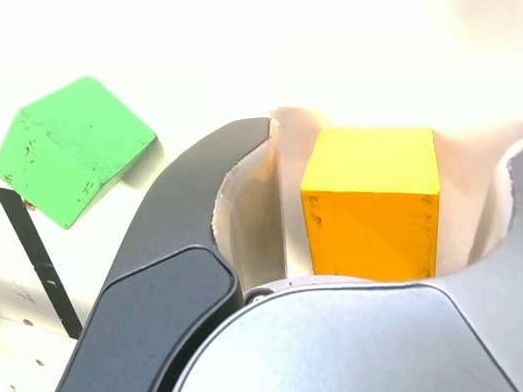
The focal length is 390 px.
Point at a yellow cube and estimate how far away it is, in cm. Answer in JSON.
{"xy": [369, 203], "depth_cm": 11.5}
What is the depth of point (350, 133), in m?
0.145
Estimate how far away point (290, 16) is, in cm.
13.4
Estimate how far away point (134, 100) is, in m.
0.171
